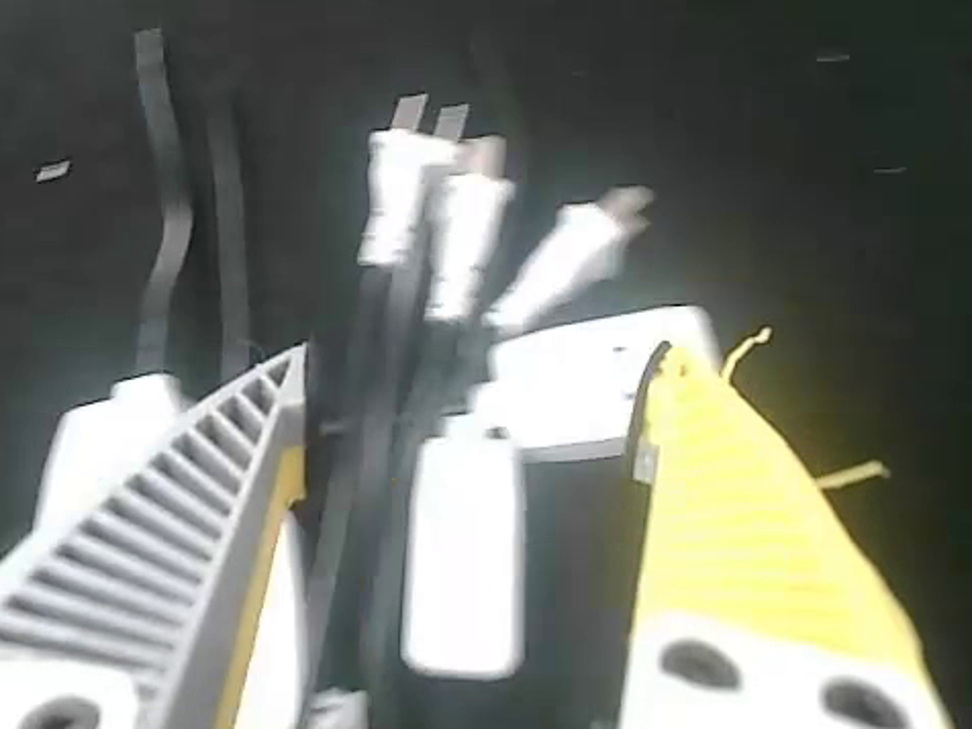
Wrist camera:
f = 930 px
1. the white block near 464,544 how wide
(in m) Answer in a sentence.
I'd estimate 0.026 meters.
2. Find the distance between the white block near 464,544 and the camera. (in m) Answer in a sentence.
I'd say 0.202 meters.
